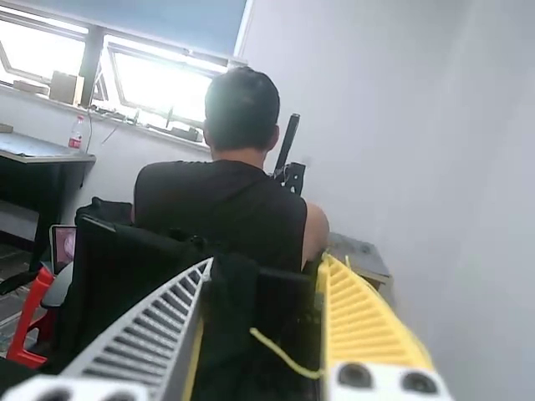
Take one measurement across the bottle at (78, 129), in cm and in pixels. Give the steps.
Physical span ≈ 22.2 cm
Opposite edges: (73, 147), (83, 117)
Span in pixels = sqrt((83 - 73)^2 + (147 - 117)^2) = 32 px
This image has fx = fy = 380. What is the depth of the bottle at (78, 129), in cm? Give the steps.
Depth = focal length * physical span / span in pixels = 380 * 22.2 / 32 = 263.6 cm
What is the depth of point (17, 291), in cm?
222.9
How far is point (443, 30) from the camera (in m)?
2.12
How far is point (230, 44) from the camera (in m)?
2.43
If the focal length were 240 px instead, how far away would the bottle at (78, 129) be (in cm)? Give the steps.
Depth = focal length * physical span / span in pixels = 240 * 22.2 / 32 = 166.5 cm
